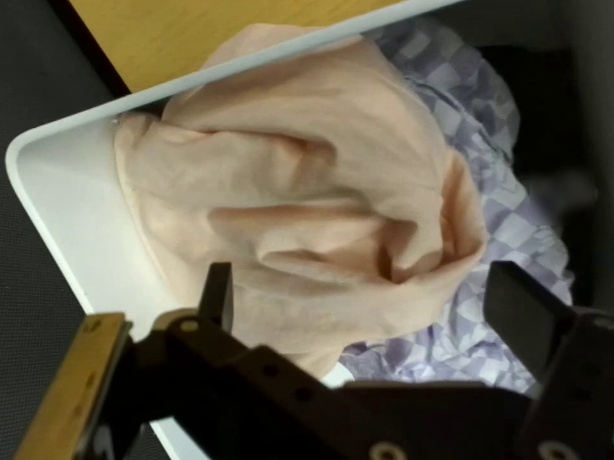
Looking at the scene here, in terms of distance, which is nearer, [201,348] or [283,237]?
[201,348]

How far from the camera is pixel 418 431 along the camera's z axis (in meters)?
0.086

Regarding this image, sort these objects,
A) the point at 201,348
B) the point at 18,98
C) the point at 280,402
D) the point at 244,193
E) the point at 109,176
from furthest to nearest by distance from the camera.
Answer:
the point at 18,98 → the point at 109,176 → the point at 244,193 → the point at 201,348 → the point at 280,402

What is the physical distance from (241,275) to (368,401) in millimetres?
155

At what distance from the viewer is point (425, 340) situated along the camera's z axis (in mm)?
259

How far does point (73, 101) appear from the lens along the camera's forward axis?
1.297 ft

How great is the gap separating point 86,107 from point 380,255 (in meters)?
0.318

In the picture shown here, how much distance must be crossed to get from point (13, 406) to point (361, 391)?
288 mm

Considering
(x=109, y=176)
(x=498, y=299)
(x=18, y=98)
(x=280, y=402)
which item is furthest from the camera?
(x=18, y=98)

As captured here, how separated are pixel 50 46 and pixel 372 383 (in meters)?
0.409

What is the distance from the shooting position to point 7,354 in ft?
0.968

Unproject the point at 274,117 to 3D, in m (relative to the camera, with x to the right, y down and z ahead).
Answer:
(-0.016, -0.054, 0.225)

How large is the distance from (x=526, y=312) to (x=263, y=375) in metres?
0.090

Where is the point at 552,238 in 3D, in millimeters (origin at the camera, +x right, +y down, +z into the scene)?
(117, 4, 233)

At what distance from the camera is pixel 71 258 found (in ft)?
0.868

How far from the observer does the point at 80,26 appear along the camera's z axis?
1.285ft

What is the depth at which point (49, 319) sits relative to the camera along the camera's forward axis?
0.323 meters

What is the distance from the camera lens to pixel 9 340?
0.299 metres

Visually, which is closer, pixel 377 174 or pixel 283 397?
pixel 283 397

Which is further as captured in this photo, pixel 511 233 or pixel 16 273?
pixel 16 273

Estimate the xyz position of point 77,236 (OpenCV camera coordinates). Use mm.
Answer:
(-135, 4, 269)

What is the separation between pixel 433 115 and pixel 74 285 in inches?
8.61

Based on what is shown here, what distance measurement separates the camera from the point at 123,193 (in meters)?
0.303
